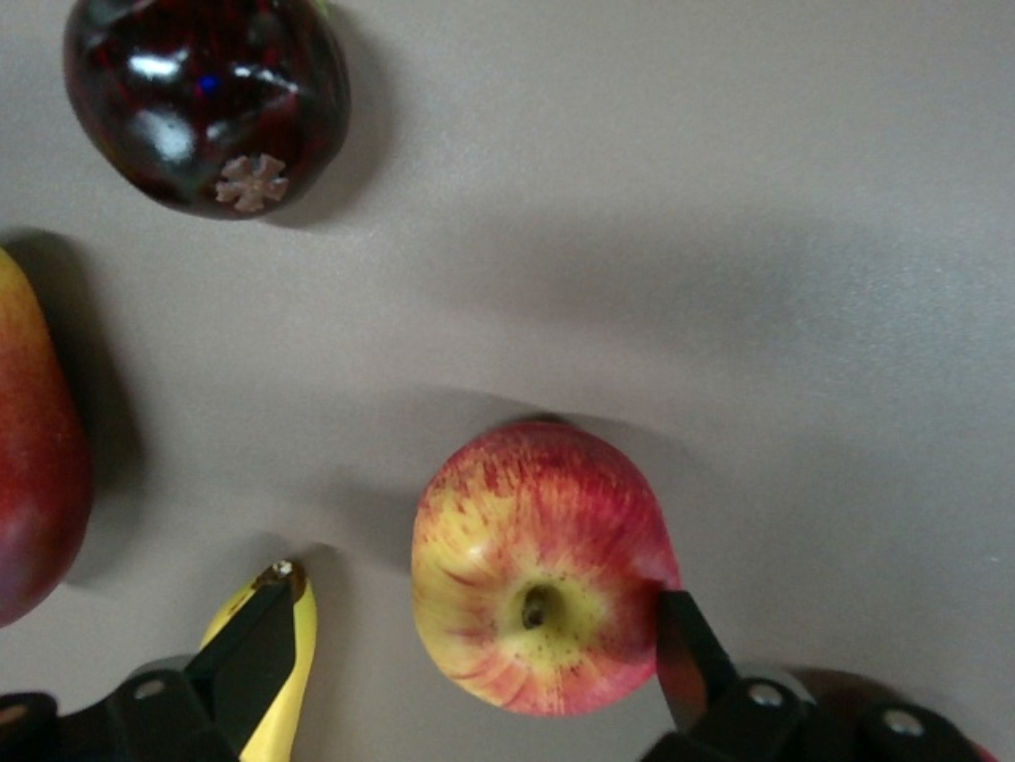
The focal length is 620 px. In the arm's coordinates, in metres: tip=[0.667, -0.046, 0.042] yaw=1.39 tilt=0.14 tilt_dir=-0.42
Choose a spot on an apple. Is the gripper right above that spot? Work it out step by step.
Apple: at (540, 588)
Going straight down, the gripper lands at: (473, 620)
Error right in the image ≈ 0.018 m
Error up in the image ≈ 0.018 m
Image right, in the arm's axes = (cos(yaw), sin(yaw)) = (cos(1.39), sin(1.39)) = (0.180, 0.984)
Image up, in the arm's axes = (-sin(yaw), cos(yaw)) = (-0.984, 0.180)
Move = error right * image right + error up * image up = 0.018 * (0.180, 0.984) + 0.018 * (-0.984, 0.180) = (-0.014, 0.021) m
Goal = tip + move = (0.667, -0.046) + (-0.014, 0.021) = (0.653, -0.025) m
Distance to move = sqrt((-0.014)^2 + 0.021^2) = 0.025 m
Lined up (within 0.02 m)? 0.025 >= 0.02, so no
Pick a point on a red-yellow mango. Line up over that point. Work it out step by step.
Red-yellow mango: at (29, 475)
Going straight down, the gripper lands at: (473, 620)
Error right in the image ≈ -0.121 m
Error up in the image ≈ 0.040 m
Image right, in the arm's axes = (cos(yaw), sin(yaw)) = (cos(1.39), sin(1.39)) = (0.180, 0.984)
Image up, in the arm's axes = (-sin(yaw), cos(yaw)) = (-0.984, 0.180)
Move = error right * image right + error up * image up = -0.121 * (0.180, 0.984) + 0.040 * (-0.984, 0.180) = (-0.061, -0.112) m
Goal = tip + move = (0.667, -0.046) + (-0.061, -0.112) = (0.606, -0.158) m
Distance to move = sqrt((-0.061)^2 + (-0.112)^2) = 0.128 m
Lined up before moving (within 0.02 m)? 0.128 >= 0.02, so no
